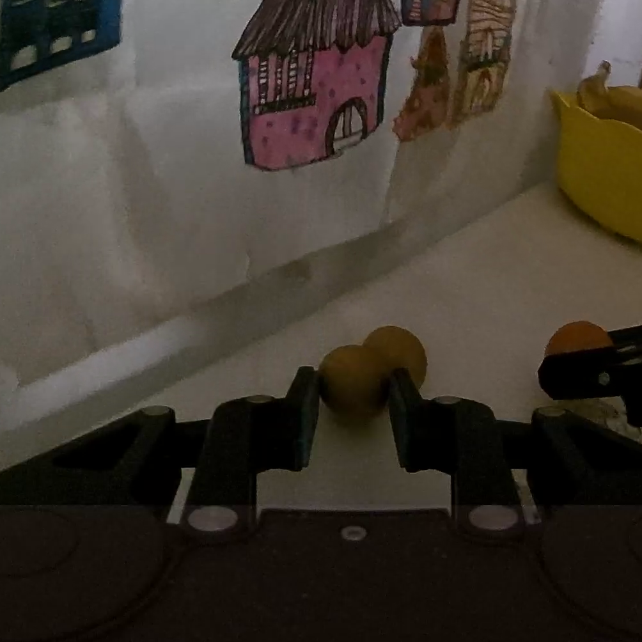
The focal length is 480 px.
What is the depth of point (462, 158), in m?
0.302
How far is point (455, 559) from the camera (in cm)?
5.1
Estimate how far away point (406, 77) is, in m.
0.205
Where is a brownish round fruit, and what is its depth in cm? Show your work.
Location: (399, 348)
Edges: (375, 330), (426, 369)
Span in pixels = sqrt((426 - 375)^2 + (369 - 330)^2) = 64 px
Physical span: about 2.5 cm
Depth = focal length * physical span / span in pixels = 480 * 2.5 / 64 = 18.8 cm
